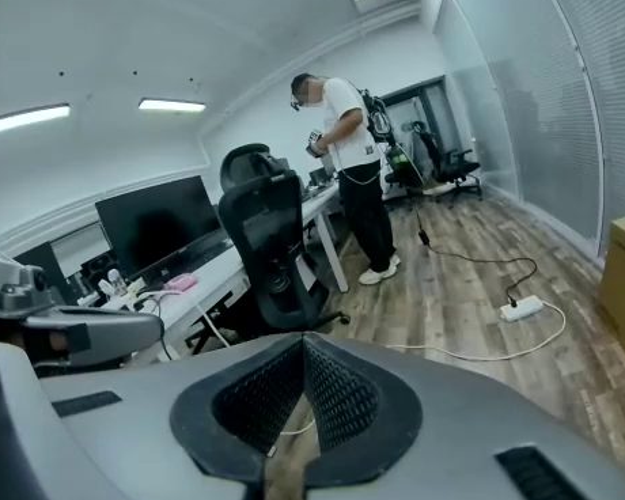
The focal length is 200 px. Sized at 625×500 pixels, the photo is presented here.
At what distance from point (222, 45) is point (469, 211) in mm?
4056

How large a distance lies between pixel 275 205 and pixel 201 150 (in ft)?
13.952

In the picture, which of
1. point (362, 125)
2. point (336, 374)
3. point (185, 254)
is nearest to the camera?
point (336, 374)

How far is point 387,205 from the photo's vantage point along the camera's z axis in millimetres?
3270

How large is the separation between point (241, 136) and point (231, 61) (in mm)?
1387

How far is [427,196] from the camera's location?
2.889 m

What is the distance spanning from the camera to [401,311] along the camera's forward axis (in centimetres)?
123.4

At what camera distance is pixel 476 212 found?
1879 millimetres

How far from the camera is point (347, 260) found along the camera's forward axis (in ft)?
7.138

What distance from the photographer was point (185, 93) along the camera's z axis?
8.764ft

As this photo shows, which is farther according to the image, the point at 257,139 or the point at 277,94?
the point at 257,139

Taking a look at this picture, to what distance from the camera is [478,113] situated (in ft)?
5.845

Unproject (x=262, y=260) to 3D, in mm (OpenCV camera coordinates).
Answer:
(-200, 43, 818)

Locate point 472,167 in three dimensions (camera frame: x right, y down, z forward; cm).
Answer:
(195.3, -95.9, 202.1)

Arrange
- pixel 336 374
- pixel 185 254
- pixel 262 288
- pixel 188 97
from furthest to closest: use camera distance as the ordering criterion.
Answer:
pixel 188 97 → pixel 185 254 → pixel 262 288 → pixel 336 374

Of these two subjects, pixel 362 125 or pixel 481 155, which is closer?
pixel 362 125

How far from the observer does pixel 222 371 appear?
2.64 inches

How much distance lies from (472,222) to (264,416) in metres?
2.365

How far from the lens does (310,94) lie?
1.244 meters

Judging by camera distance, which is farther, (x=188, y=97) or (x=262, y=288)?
(x=188, y=97)

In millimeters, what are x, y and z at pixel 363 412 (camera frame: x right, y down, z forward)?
(17, 56, 61)

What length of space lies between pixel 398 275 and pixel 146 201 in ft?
5.647

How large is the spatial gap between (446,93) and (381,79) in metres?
1.162
